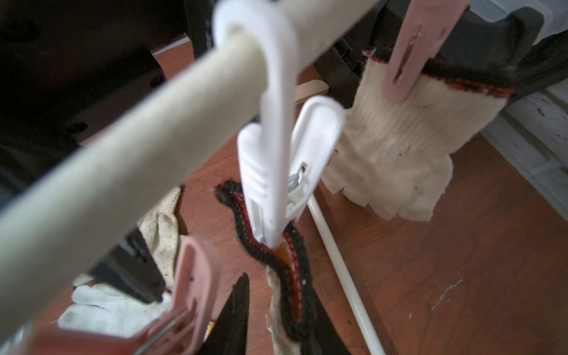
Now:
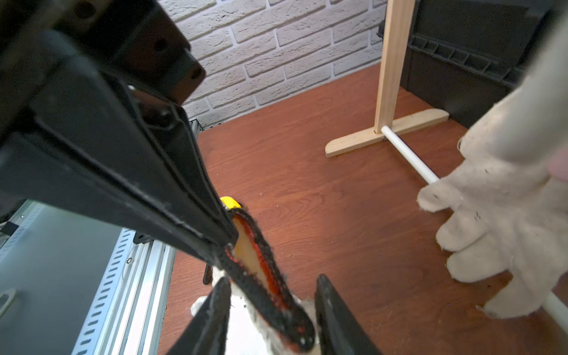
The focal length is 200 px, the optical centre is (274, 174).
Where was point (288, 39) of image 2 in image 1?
out of view
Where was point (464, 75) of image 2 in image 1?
[334, 53]
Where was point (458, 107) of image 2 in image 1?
[334, 82]
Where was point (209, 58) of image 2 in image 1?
out of view
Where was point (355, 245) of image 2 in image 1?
[225, 232]
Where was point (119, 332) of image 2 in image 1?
out of view
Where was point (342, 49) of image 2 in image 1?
out of view
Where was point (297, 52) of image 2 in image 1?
out of view
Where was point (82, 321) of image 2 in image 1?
out of view
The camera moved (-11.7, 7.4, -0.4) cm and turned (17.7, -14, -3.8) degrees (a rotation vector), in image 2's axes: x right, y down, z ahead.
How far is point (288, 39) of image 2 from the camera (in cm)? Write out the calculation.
Match in image 1: out of view, so can't triangulate
Depth ~ 56.9 cm
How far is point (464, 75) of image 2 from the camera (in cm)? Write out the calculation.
Match in image 1: (334, 53)
Lens distortion: small, but non-square pixels can throw off triangulation
Depth ~ 29.9 cm
